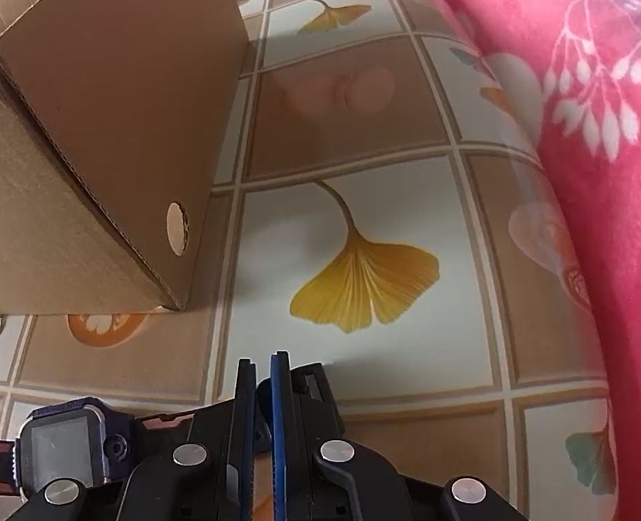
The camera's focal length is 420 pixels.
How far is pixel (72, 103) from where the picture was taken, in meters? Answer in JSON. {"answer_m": 0.082}
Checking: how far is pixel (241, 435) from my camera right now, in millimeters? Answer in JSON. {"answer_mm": 84}
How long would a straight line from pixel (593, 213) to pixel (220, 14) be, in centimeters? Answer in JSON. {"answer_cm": 21.3}
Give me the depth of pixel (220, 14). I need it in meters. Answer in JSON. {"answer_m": 0.199}
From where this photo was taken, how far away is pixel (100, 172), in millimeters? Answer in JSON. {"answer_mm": 94}
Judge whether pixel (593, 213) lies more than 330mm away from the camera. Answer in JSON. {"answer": false}
